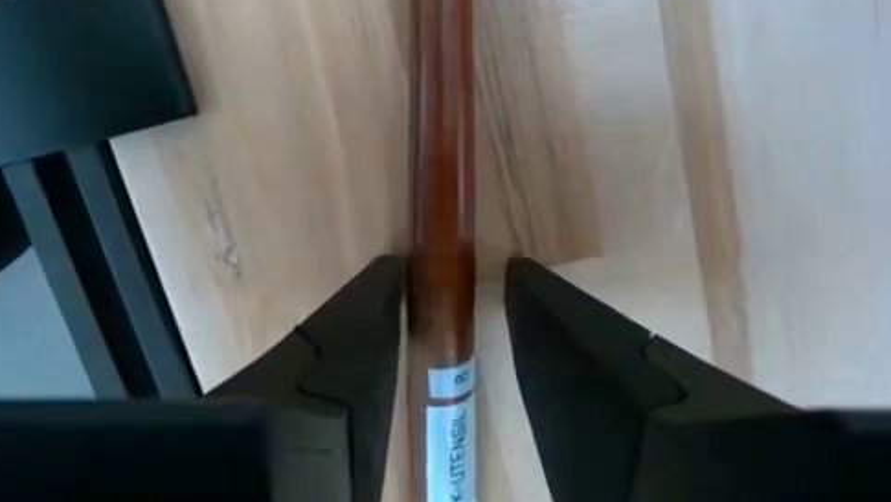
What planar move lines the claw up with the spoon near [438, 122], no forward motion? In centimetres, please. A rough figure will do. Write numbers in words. One centimetre to the left and three centimetres up.
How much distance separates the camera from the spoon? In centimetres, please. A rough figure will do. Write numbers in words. Eight centimetres.
